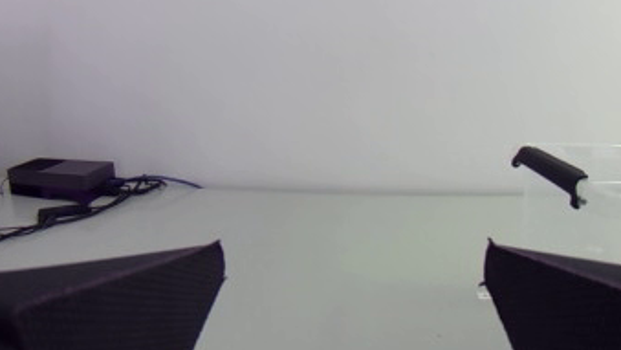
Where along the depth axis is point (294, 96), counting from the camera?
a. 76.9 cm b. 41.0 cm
a
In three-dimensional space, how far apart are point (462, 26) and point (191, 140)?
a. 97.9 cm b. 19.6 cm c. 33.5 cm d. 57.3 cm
d
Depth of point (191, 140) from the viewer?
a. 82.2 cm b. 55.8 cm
a
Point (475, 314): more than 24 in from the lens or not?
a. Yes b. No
b
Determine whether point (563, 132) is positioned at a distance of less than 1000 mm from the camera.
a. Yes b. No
a
